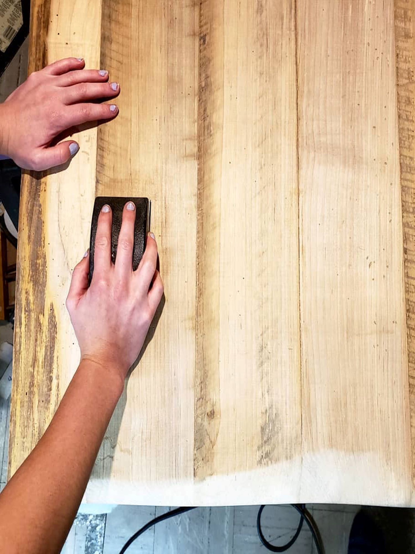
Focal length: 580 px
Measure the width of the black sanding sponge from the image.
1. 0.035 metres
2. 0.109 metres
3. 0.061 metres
3. 0.061 metres
